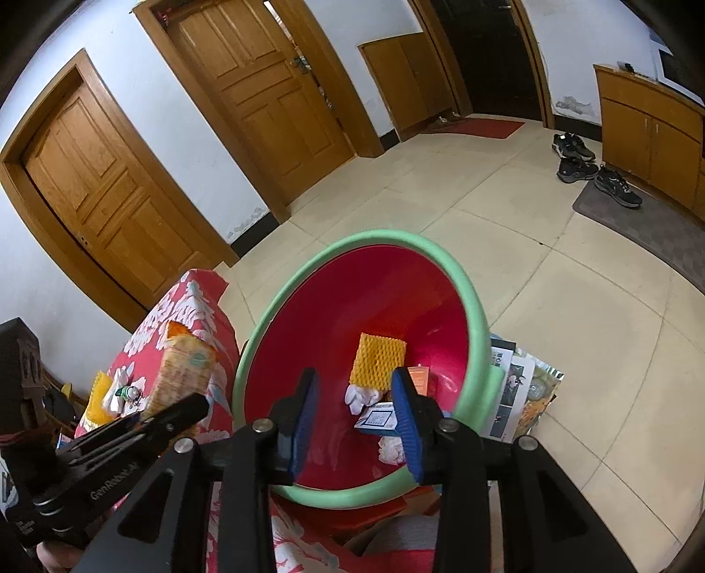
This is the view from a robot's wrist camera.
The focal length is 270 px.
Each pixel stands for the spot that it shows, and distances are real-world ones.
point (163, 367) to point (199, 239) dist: 184.1 cm.
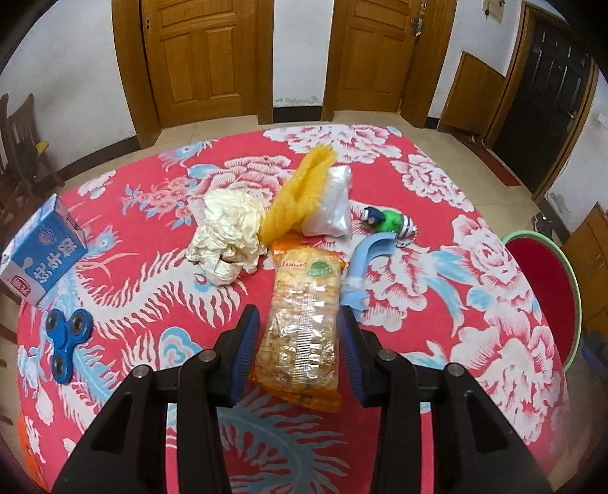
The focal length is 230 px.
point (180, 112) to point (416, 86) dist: 196.4 cm.
